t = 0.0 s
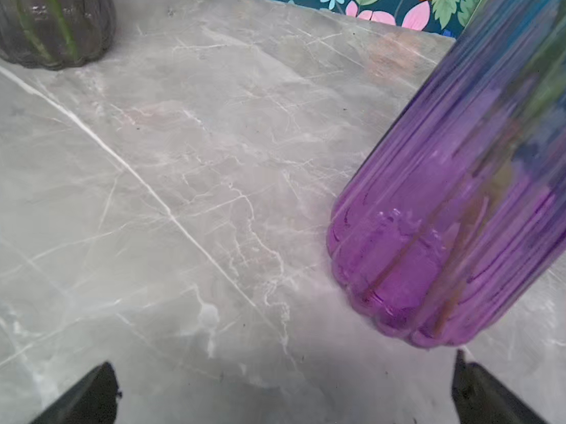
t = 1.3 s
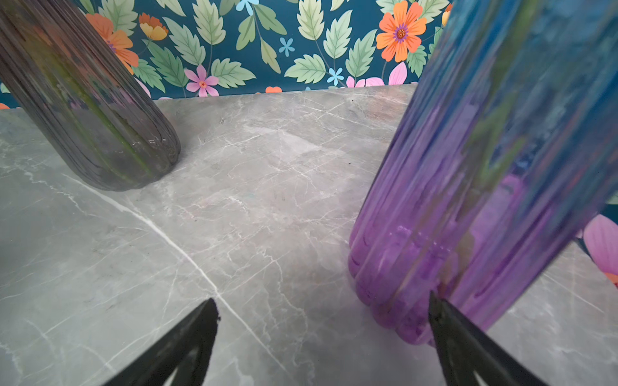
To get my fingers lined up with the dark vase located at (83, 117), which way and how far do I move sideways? Left 210 millimeters.
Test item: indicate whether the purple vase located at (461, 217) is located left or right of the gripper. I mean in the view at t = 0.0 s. Right.
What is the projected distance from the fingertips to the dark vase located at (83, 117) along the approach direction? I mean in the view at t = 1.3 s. Approximately 138 millimeters.
